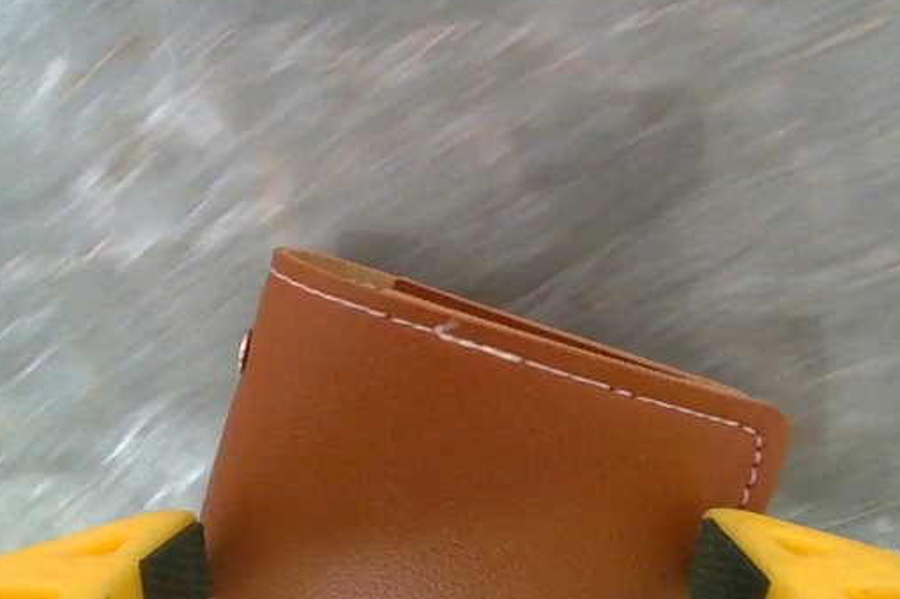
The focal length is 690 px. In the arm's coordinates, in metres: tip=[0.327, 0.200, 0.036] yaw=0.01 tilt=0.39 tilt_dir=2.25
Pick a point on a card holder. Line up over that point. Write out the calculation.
Card holder: pixel (476, 481)
Where the gripper would land: (450, 540)
Error right in the image ≈ 0.004 m
Error up in the image ≈ 0.009 m
Image right, in the arm's axes = (cos(yaw), sin(yaw)) = (cos(0.01), sin(0.01)) = (1.000, 0.010)
Image up, in the arm's axes = (-sin(yaw), cos(yaw)) = (-0.010, 1.000)
Move = error right * image right + error up * image up = 0.004 * (1.000, 0.010) + 0.009 * (-0.010, 1.000) = (0.004, 0.009) m
Goal = tip + move = (0.327, 0.200) + (0.004, 0.009) = (0.331, 0.209) m
Length of the move = sqrt(0.004^2 + 0.009^2) = 0.010 m
Lined up before the move (within 0.02 m)? 0.010 < 0.02, so yes
